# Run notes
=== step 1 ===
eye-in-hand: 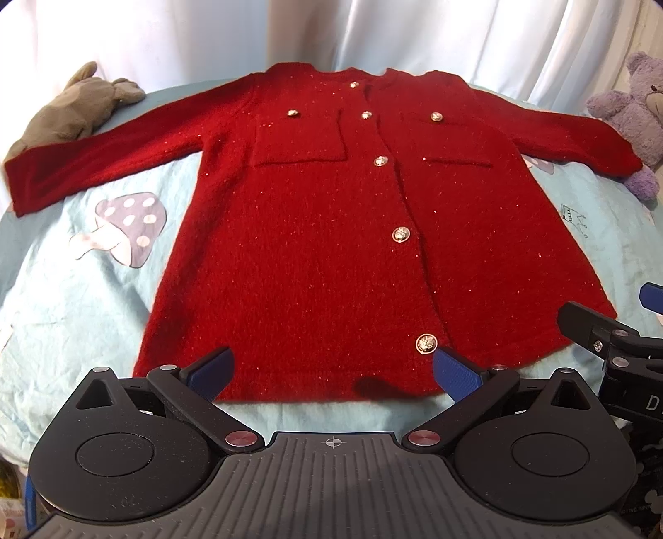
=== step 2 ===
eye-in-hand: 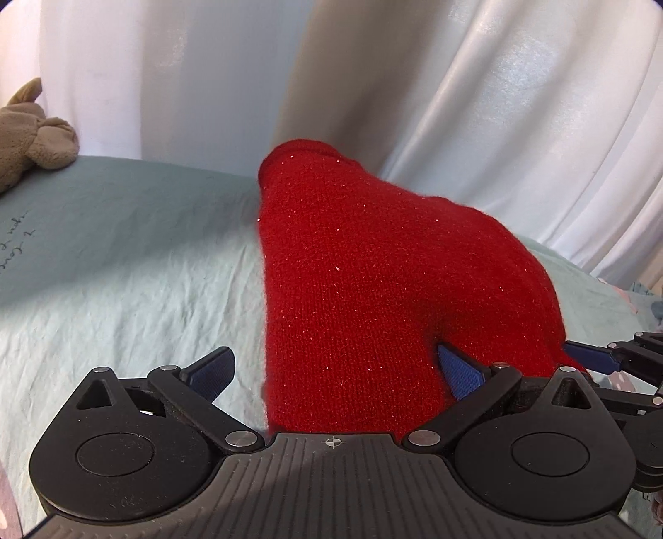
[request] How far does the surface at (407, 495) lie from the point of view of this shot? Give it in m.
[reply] about 0.044 m
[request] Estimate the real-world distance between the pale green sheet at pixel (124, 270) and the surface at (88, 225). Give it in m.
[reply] about 0.081 m
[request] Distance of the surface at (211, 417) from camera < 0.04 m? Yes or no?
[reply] no
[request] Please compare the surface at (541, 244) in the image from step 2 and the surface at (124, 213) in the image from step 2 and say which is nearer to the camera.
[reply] the surface at (124, 213) in the image from step 2
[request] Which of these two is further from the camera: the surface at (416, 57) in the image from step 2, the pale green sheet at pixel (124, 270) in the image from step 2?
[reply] the surface at (416, 57) in the image from step 2
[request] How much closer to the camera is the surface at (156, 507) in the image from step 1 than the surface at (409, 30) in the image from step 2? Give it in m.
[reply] 0.219 m
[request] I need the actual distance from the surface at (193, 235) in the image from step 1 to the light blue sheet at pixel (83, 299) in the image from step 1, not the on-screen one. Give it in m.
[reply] about 0.150 m
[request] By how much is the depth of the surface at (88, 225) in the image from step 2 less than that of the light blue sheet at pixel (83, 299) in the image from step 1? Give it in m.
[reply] 0.035 m
